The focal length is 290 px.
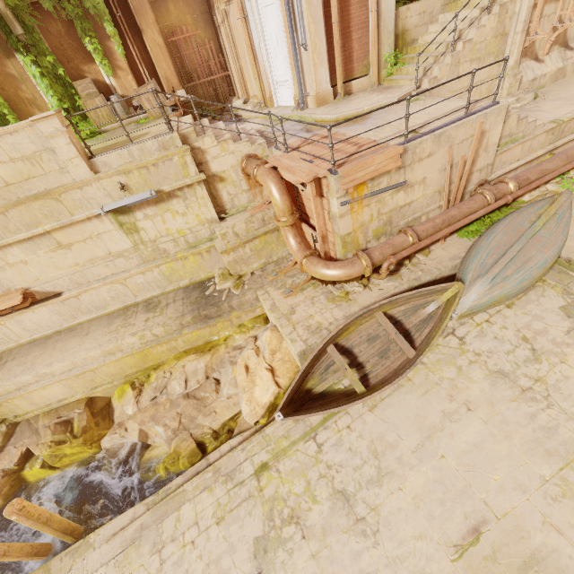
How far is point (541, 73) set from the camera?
37.0ft

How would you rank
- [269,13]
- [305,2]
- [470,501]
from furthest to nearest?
[269,13], [305,2], [470,501]

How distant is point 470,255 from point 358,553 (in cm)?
726

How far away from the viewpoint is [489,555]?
4.84m

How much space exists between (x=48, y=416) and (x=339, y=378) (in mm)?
9532

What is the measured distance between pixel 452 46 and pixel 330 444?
1272 cm

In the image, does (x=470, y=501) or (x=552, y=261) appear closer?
(x=470, y=501)

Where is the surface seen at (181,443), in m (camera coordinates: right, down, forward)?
(-3.19, 4.73, 8.68)

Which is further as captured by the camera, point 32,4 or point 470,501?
point 32,4

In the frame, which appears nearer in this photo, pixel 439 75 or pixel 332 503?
pixel 332 503

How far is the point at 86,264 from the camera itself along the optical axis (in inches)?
362

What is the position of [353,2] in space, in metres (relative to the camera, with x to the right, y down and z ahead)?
(2.28, -9.70, 9.78)

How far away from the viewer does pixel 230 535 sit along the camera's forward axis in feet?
20.9

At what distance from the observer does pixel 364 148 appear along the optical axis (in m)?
7.15

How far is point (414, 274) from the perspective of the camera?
8.28m

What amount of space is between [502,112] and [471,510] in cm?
930

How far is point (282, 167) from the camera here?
7.41 metres

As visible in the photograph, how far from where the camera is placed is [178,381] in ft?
29.6

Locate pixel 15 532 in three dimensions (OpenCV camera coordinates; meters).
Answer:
(-8.54, 7.73, 9.04)

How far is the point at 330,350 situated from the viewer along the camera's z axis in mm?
7492

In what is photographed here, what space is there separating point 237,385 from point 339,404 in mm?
3460

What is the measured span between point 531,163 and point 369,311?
7904 millimetres

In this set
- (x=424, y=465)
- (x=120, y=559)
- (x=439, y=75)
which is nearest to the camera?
(x=424, y=465)
